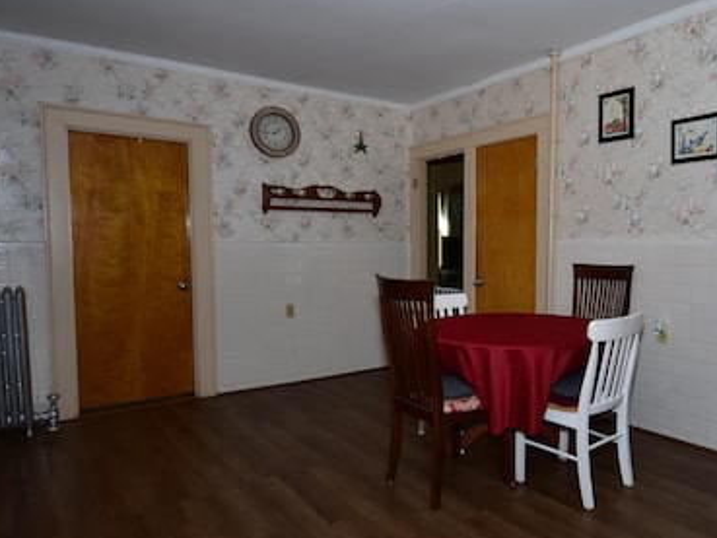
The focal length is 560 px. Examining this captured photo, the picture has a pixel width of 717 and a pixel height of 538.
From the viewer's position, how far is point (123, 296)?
435 centimetres

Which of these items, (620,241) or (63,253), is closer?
(620,241)

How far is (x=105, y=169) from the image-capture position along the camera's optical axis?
4.27m

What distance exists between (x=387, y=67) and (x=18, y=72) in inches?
93.0

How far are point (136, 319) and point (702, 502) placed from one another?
3.84 meters

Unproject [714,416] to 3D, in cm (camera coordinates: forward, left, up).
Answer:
(282, -199, -83)

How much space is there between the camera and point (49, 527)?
103 inches

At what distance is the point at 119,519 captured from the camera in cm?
264

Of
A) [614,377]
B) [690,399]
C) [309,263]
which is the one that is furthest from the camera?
[309,263]

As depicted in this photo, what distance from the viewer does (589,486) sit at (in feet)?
7.69

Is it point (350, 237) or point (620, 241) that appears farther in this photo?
point (350, 237)

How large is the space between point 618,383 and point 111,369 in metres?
3.50

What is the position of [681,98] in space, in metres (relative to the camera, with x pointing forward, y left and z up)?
(2.96, -1.85, 0.98)

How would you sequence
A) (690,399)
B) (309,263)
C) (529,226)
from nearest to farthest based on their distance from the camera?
(690,399) → (529,226) → (309,263)

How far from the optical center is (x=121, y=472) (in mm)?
3163

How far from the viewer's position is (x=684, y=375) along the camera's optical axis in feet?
9.75

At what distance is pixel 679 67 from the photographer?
2962mm

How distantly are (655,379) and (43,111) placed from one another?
4.24m

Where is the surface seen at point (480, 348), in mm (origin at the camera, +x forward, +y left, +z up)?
(2420, -553, -355)

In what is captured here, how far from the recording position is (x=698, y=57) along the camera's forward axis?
2.86m

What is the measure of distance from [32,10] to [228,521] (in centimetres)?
302

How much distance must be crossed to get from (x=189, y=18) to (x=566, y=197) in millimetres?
2579

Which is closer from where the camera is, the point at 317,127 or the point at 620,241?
the point at 620,241
